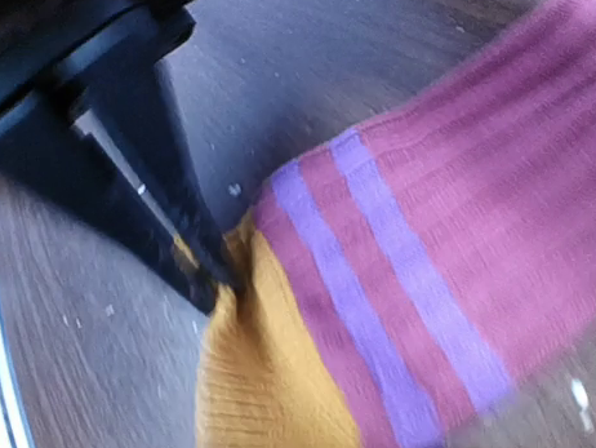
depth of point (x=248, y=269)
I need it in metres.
0.126 metres
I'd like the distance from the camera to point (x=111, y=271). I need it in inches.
6.6 inches
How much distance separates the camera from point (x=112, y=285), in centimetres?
16.6 centimetres
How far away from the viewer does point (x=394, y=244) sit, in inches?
4.2 inches
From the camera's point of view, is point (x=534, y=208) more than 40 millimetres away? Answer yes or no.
Yes
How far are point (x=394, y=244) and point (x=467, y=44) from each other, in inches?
2.8 inches
